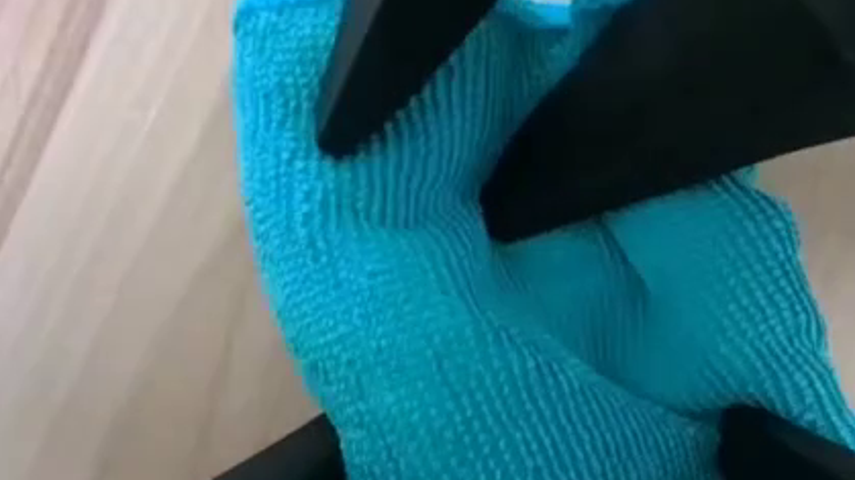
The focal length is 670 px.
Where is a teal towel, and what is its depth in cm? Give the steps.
Position in the image: (525, 368)
Opposite edges: (319, 400), (801, 272)
Apparent span = √((801 - 319)² + (400 - 272)²) = 499 px
Real span ≈ 7.1 cm
Depth = focal length × real span / apparent span = 670 × 7.1 / 499 = 9.5 cm
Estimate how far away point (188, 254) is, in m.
0.103
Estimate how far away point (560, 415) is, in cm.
9.1
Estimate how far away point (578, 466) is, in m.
0.091
